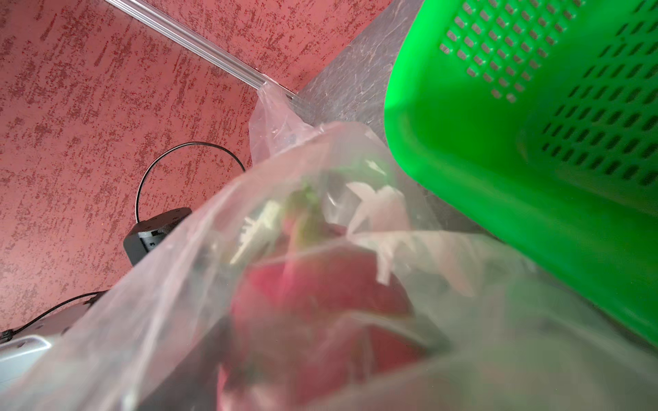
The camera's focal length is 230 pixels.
Q: Give me the range from the camera to the point at x=523, y=216.
A: 7.5 centimeters
Q: What's the distance to the point at x=358, y=80 from the camera position?
A: 39.1 centimeters
Q: Report the depth difference of the point at x=111, y=117 with respect to the point at x=460, y=132.
A: 39.9 centimeters
Q: In this picture, how far from the camera is the point at x=334, y=67?
A: 49.8 centimeters
Q: Could you estimate how far the point at x=508, y=111 is from the camera?
A: 15.8 centimeters
Q: The point at x=223, y=76 is how far from the camera?
A: 67.2 centimeters
Q: how far the point at x=460, y=132 from the point at x=334, y=67
A: 42.6 centimeters
Q: distance the point at x=358, y=80 and the point at x=223, y=76
A: 47.3 centimeters
